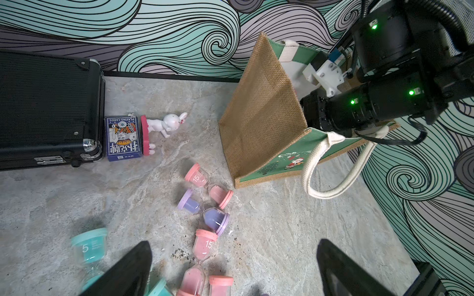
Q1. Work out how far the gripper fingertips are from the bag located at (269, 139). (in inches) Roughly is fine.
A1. roughly 8 inches

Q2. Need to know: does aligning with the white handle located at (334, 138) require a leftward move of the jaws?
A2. nope

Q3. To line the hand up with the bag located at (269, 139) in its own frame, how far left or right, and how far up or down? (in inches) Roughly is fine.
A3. right 2 inches and down 1 inch

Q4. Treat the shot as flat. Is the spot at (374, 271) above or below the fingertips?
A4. below

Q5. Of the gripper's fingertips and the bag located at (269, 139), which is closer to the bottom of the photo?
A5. the gripper's fingertips

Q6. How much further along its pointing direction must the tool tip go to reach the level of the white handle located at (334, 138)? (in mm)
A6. roughly 149 millimeters

